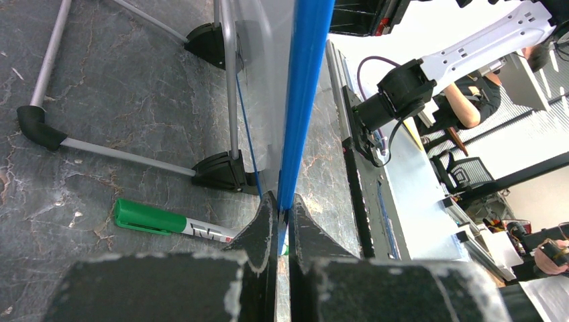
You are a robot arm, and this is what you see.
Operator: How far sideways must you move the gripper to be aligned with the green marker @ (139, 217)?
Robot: 3.3 inches to the left
